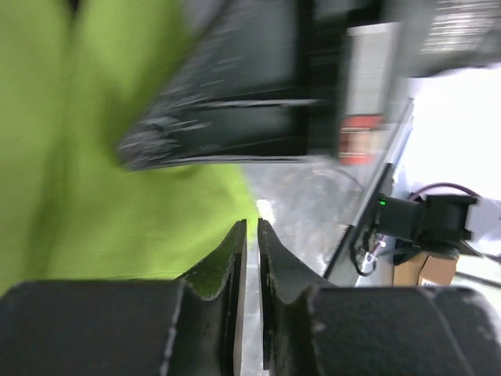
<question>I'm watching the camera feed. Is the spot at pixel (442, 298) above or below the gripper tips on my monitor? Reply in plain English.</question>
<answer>The spot at pixel (442, 298) appears below the gripper tips in the camera image.</answer>
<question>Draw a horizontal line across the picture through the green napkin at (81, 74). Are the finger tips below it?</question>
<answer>Yes.</answer>
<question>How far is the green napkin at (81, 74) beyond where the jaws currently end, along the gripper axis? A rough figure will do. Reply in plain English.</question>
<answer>Along the gripper's pointing direction, the green napkin lies ahead of the fingertips by 0.02 metres.</answer>
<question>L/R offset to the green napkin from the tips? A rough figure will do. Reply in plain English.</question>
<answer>In the left-right direction, the green napkin is displaced from the claw by 0.06 metres left.</answer>
